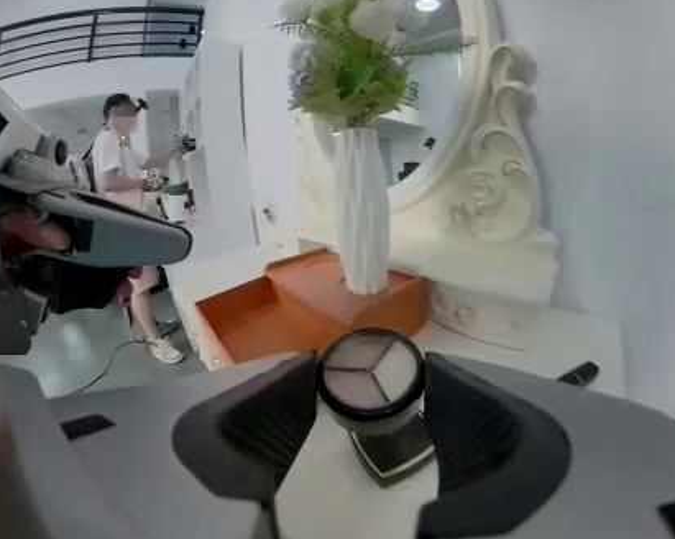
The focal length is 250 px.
> I'm trying to tell which is farther from the camera, the spot at (x=240, y=221) or the spot at (x=541, y=94).
1. the spot at (x=541, y=94)
2. the spot at (x=240, y=221)
2. the spot at (x=240, y=221)
> What depth does the camera see the spot at (x=278, y=316) at?
1. 16.3 inches
2. 90.6 inches
3. 28.9 inches
4. 51.2 inches
1. 16.3 inches
> I want to know how far the spot at (x=194, y=235) is from the camera.
1. 16.0 inches
2. 29.7 inches
3. 8.6 inches
4. 55.4 inches
4. 55.4 inches
> Distance of the spot at (x=437, y=408) from the lens?
1. 3.4 inches
2. 2.4 inches
1. 3.4 inches
> Which is the more faraway one, the spot at (x=414, y=298) or the spot at (x=179, y=291)?
1. the spot at (x=414, y=298)
2. the spot at (x=179, y=291)
2. the spot at (x=179, y=291)
